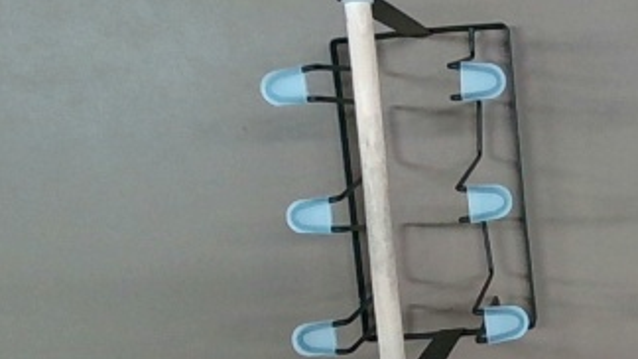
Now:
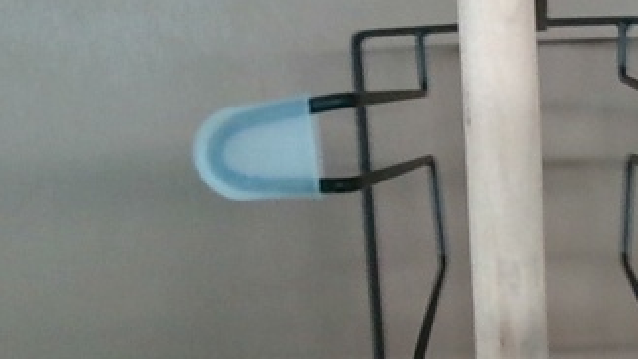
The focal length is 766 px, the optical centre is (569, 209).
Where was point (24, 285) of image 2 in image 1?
[100, 214]
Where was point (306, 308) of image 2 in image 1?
[277, 223]
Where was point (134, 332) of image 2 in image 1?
[169, 243]
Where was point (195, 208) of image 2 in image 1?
[208, 160]
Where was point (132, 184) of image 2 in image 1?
[169, 147]
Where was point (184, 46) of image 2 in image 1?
[201, 59]
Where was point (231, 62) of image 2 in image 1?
[229, 68]
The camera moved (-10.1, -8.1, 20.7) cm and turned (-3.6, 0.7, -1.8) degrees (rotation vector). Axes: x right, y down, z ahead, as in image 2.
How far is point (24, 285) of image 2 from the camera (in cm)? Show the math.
Match in image 1: (100, 214)
Lens distortion: too large to triangulate
Depth by eye ≈ 36.8 cm
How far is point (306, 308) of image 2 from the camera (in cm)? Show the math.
Match in image 1: (277, 223)
Lens distortion: small
With the camera's turn undone = (277, 223) rotated by (3.6, -0.7, 1.8) degrees = (266, 165)
Disparity in y = 165 - 308 = -143 px
Pixels from centre = 165 - 209 = -44 px
Depth = (focal length * move down - pixels from centre * move ahead) / disparity = (766 * (-8.1) - (-44) * 20.7) / (-143) = (-6204.6 - (-910.8)) / (-143) = -5293.8 / (-143) = 37.0 cm
